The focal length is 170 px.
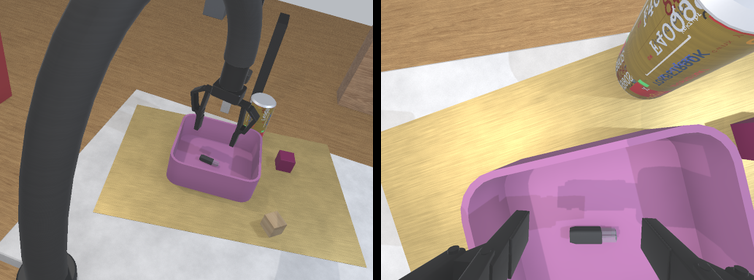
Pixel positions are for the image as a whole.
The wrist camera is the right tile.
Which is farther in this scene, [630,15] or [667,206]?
[630,15]

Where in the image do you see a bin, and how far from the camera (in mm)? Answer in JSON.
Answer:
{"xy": [618, 198], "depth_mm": 183}

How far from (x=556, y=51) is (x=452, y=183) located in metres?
0.19

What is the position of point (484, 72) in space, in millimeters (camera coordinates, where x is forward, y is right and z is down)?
(192, -93, -76)

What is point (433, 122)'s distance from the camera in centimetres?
19.5

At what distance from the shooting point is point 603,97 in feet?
0.61

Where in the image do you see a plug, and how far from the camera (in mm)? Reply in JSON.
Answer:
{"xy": [592, 235], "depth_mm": 172}

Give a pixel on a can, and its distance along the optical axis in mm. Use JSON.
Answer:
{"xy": [683, 44], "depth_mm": 85}

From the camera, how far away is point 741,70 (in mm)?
177

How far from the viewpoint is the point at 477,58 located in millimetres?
192

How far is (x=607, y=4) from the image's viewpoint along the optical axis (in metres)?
0.94

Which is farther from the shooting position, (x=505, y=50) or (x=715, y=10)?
(x=505, y=50)

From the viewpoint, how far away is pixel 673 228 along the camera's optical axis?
0.18m

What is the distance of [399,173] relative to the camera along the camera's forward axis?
19.9 centimetres

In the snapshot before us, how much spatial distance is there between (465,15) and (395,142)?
112.7 centimetres

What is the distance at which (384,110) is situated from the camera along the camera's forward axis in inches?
7.84

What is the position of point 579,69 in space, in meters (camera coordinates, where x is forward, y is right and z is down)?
(0.185, 0.014, -0.076)

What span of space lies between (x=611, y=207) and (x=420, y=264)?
9.12 inches

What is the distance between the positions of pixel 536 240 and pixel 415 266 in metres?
0.15
